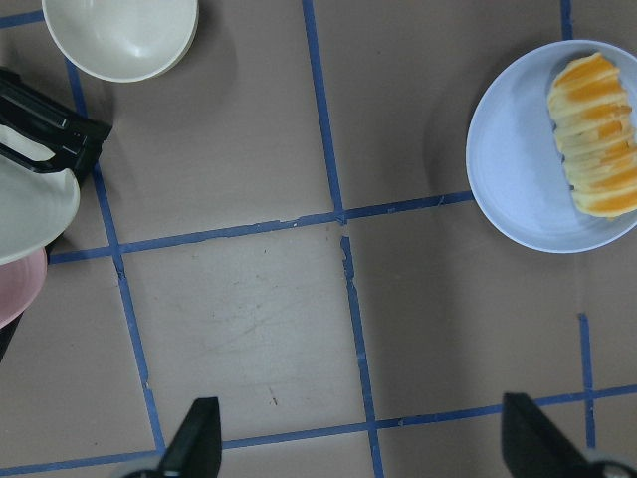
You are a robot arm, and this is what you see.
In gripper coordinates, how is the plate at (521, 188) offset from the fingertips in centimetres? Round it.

Right by 19 cm; up by 8 cm; forward by 32 cm.

